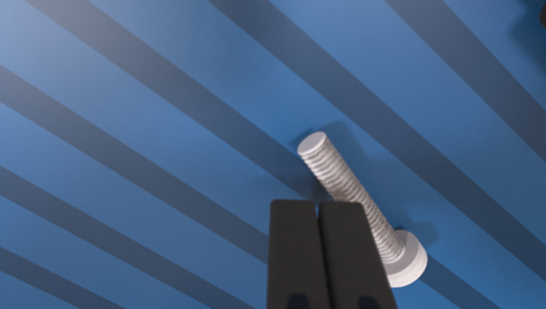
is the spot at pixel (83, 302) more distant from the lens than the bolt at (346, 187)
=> Yes
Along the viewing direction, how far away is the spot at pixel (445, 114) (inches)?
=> 4 in
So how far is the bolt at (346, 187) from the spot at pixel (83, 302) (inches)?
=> 4 in
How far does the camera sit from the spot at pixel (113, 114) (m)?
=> 0.09 m
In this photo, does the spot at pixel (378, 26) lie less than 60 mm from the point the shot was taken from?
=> No
